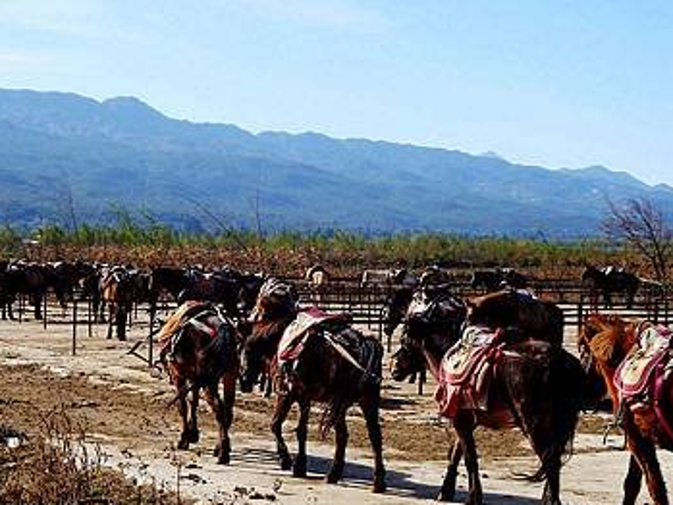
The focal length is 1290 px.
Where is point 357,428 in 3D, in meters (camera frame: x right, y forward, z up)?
(0.27, 16.56, -2.28)

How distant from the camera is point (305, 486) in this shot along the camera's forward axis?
12.2 m

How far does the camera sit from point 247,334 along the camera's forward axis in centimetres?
1551

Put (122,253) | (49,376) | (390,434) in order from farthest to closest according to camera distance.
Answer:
(122,253), (49,376), (390,434)

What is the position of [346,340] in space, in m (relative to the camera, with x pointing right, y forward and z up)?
(0.09, 12.39, -0.85)

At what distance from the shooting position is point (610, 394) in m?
10.2

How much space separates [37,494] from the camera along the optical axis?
1129cm

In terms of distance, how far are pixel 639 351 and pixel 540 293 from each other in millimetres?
27959

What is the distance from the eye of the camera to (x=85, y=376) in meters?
21.1

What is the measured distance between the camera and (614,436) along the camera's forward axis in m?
16.1

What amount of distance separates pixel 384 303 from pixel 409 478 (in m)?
13.8

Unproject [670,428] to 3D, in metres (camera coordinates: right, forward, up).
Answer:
(2.37, 9.21, -1.26)

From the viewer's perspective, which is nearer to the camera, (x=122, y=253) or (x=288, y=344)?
(x=288, y=344)

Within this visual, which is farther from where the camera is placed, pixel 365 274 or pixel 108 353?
pixel 365 274

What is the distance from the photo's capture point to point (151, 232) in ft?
189

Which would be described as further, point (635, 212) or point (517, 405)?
point (635, 212)

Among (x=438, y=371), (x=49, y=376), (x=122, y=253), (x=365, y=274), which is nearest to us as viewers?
(x=438, y=371)

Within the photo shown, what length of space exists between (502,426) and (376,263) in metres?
41.0

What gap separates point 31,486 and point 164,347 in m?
2.80

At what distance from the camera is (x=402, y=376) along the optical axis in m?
13.5

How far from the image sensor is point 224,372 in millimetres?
13818

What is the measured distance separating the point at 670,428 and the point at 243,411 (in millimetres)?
9443

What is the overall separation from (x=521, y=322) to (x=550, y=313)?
1057mm
